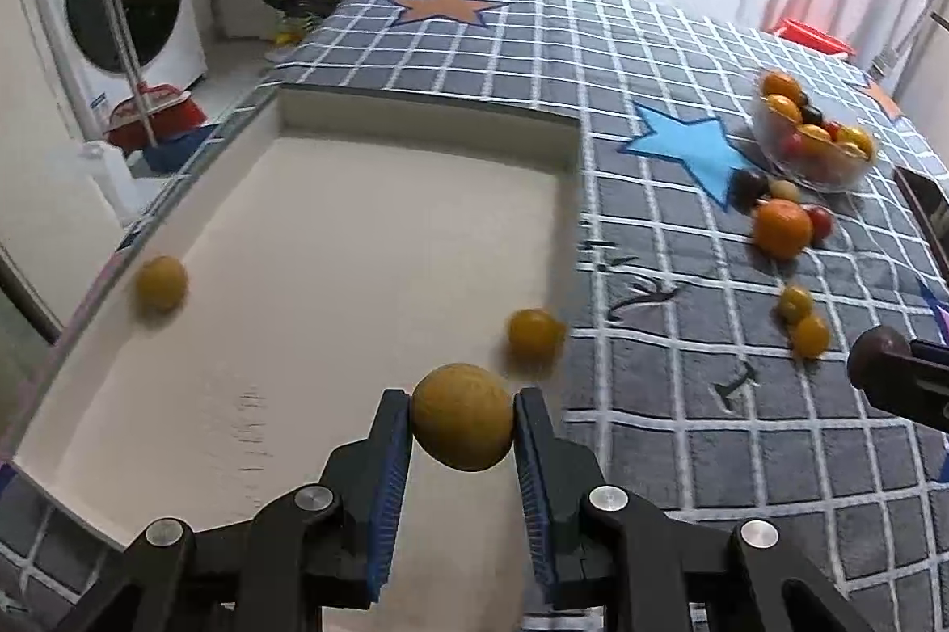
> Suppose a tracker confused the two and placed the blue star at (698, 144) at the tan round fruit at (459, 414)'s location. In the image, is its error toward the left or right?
left
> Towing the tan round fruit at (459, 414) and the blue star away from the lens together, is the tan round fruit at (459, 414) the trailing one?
yes
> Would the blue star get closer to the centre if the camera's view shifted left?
no
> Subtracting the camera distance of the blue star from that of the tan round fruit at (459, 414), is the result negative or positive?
negative
